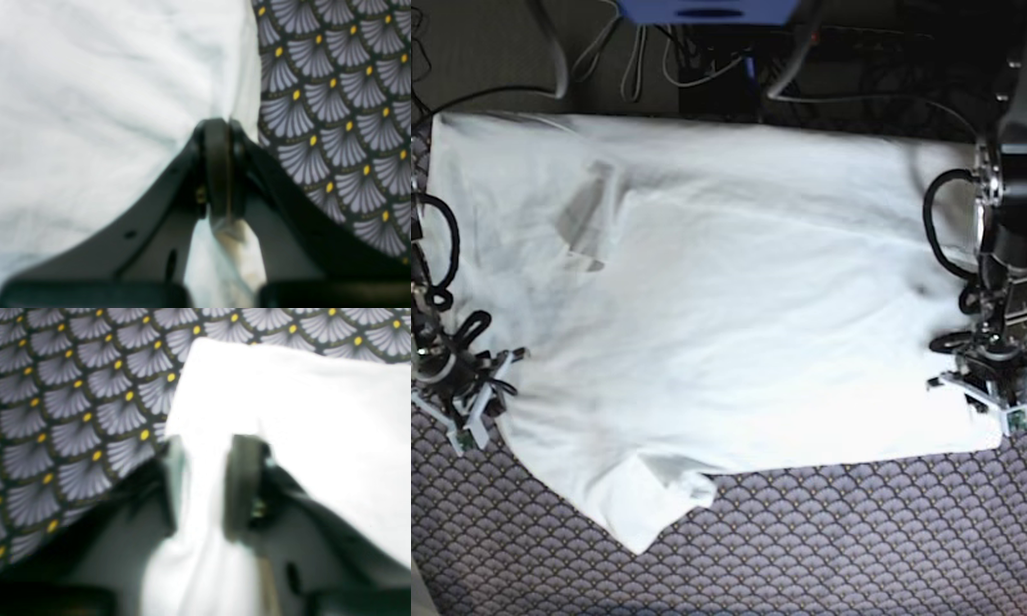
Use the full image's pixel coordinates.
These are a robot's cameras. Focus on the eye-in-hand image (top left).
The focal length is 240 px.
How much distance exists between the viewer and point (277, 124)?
0.418ft

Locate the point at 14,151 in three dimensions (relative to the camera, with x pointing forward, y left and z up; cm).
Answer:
(12.1, 9.2, 0.1)

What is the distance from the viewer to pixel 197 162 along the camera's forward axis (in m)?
0.093

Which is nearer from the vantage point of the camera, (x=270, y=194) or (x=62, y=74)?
(x=270, y=194)

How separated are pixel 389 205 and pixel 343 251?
10.6cm

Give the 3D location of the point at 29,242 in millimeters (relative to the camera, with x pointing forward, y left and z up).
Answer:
(117, 82, -42)

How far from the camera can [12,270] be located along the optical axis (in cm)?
11.5

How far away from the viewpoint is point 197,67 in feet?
0.421

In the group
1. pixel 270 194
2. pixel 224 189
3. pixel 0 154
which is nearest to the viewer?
pixel 270 194

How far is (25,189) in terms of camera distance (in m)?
0.120

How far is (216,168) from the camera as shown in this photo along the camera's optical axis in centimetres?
9.2

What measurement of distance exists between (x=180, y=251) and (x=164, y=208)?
22 mm

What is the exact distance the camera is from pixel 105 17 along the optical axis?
0.131 metres

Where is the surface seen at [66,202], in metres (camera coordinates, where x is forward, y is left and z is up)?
(0.120, 0.067, -0.023)

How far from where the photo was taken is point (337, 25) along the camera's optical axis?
0.137 m

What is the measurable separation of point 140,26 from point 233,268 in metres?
0.134

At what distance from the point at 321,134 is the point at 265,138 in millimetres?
34

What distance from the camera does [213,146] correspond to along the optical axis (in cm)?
9.5

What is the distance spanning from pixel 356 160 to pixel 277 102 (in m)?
0.058

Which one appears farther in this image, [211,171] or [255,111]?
[255,111]

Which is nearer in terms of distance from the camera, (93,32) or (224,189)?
(224,189)

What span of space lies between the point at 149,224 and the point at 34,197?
0.286ft

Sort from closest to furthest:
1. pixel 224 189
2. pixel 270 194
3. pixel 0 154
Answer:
pixel 270 194, pixel 224 189, pixel 0 154
